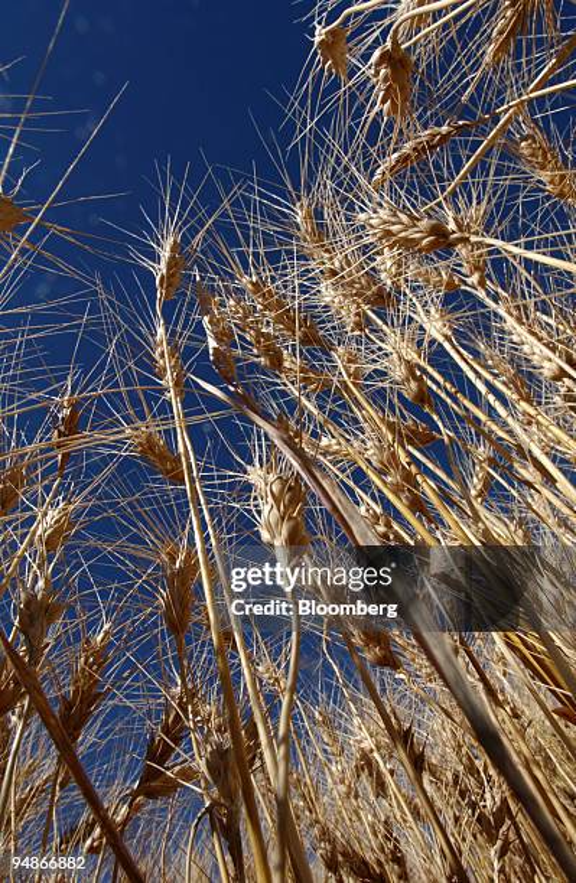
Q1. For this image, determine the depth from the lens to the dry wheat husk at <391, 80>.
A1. 0.56 meters

